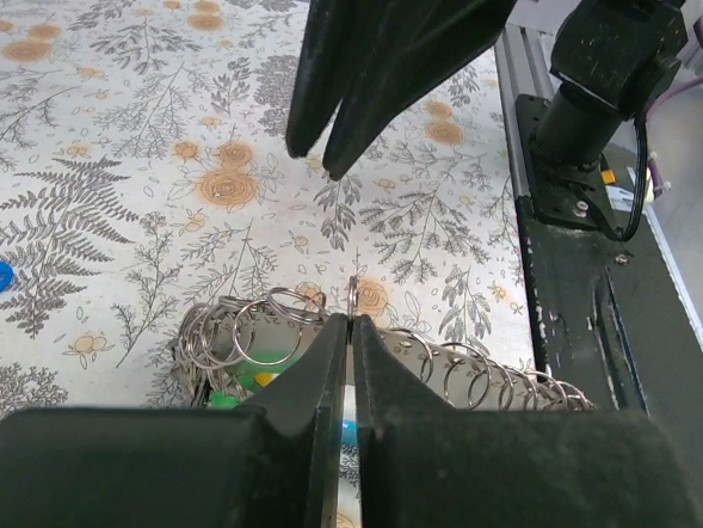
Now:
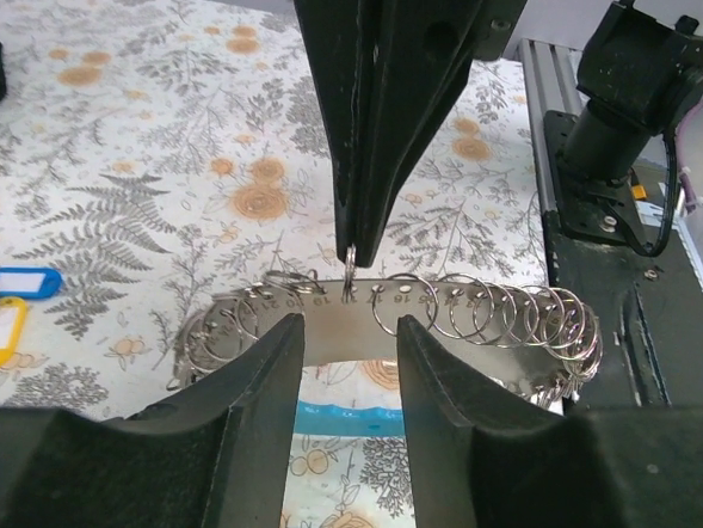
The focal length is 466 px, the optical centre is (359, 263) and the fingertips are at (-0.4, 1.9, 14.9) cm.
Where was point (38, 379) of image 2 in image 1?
out of view
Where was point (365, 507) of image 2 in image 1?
[345, 504]
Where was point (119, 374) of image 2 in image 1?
[80, 373]
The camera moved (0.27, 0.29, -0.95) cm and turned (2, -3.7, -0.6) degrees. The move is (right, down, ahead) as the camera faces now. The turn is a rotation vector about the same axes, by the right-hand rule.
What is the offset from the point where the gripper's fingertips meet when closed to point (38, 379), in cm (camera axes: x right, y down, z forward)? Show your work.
Match in image 1: out of view, so can't triangulate
Depth ≈ 25.8 cm
Right of the camera ≈ -18.1 cm
Down from the camera ≈ 6.5 cm
From the fingertips = (right, down, depth) - fingertips = (-18.1, 6.5, 25.8) - (-0.4, 1.9, 14.9) = (-17.7, 4.6, 10.9) cm
Between the fingers? no
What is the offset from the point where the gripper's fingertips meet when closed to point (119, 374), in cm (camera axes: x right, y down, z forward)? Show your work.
Match in image 1: (80, 373)
Lens distortion: small
Without the rotation = (80, 373) rotated by (-2, 3.7, 0.6) degrees = (116, 383)
Shift in y = 383 - 374 = 9 px, too small to triangulate
Depth ≈ 26.5 cm
Right of the camera ≈ -13.8 cm
Down from the camera ≈ 6.4 cm
From the fingertips = (right, down, depth) - fingertips = (-13.8, 6.4, 26.5) - (-0.4, 1.9, 14.9) = (-13.4, 4.5, 11.6) cm
Between the fingers? no
